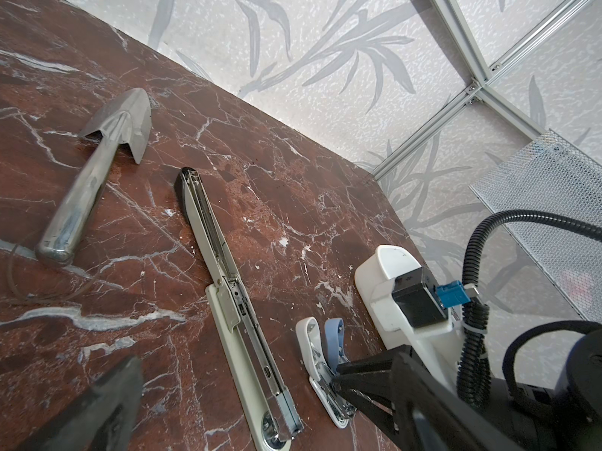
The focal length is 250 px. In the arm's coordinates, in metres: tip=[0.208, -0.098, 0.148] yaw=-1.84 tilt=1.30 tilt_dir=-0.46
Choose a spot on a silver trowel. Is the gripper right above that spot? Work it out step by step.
Silver trowel: at (122, 119)
Going straight down, the gripper lands at: (144, 428)
Gap right in the image ≈ -0.117 m
Gap up in the image ≈ 0.254 m
Image right, in the arm's axes = (cos(yaw), sin(yaw)) = (cos(-1.84), sin(-1.84)) = (-0.266, -0.964)
Image up, in the arm's axes = (-sin(yaw), cos(yaw)) = (0.964, -0.266)
Move = gap right × image right + gap up × image up = -0.117 × (-0.266, -0.964) + 0.254 × (0.964, -0.266) = (0.276, 0.045) m
Goal = tip + move = (0.208, -0.098) + (0.276, 0.045) = (0.484, -0.053) m
Length of the move = √(0.276² + 0.045²) = 0.280 m
Lined up (within 0.02 m)? 0.280 ≥ 0.02, so no
